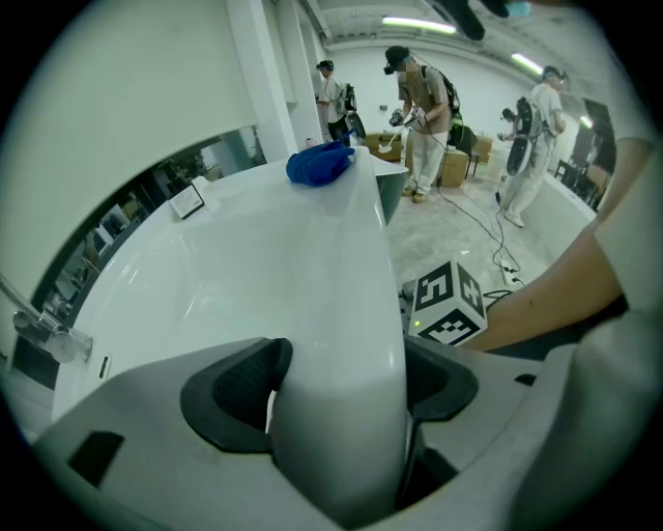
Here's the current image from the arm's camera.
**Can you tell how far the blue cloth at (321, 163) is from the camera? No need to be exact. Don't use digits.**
Eight inches

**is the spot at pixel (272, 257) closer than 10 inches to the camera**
Yes

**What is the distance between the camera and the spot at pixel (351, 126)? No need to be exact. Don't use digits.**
Seventy inches

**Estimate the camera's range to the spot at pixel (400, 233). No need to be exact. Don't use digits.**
Fifty inches

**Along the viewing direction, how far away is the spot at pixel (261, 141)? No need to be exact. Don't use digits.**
Thirty-five inches

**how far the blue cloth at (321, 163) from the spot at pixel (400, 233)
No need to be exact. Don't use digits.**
Forty-nine inches

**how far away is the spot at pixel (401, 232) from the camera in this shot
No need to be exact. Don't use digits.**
Fifty-one inches

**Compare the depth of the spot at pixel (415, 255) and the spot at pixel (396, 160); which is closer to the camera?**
The spot at pixel (415, 255)

